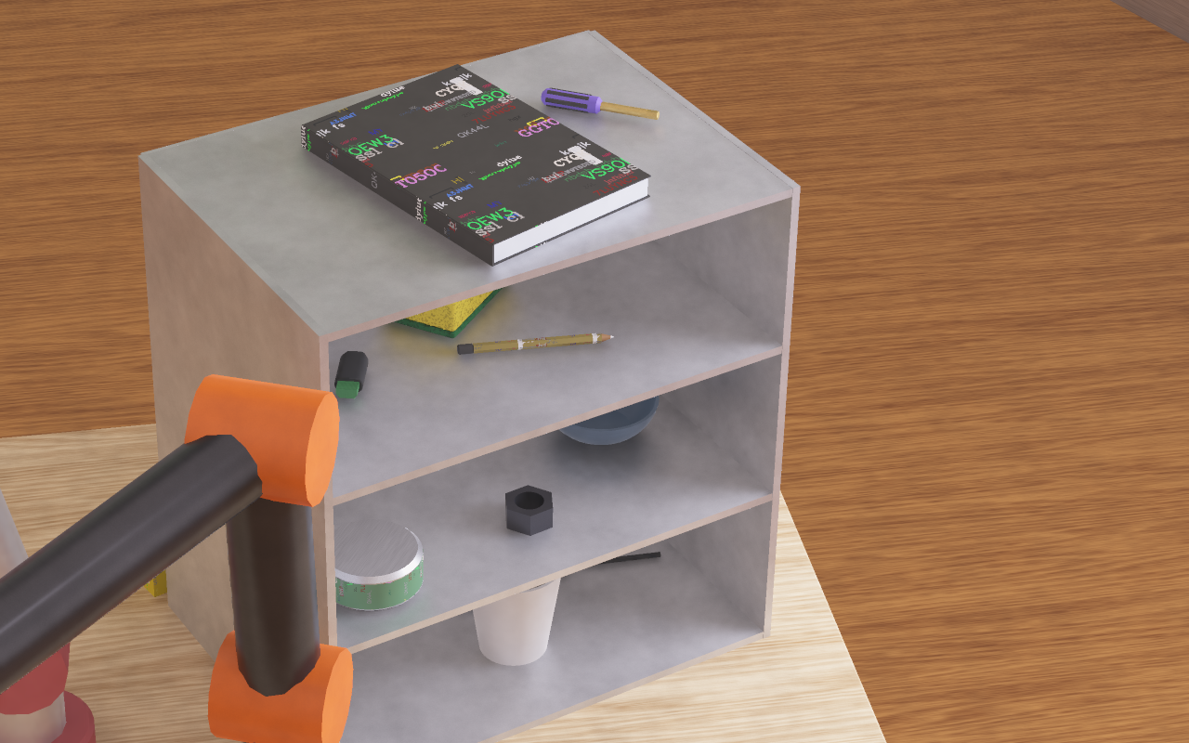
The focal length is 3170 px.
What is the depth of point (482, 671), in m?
2.72
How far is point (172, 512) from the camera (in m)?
2.23
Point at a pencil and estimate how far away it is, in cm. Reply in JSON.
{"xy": [532, 343], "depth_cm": 258.8}
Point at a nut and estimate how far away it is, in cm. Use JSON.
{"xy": [529, 510], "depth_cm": 262.6}
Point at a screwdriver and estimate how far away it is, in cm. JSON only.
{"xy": [590, 104], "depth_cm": 260.7}
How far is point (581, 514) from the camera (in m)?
2.66
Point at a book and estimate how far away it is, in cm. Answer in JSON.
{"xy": [476, 163], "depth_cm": 250.5}
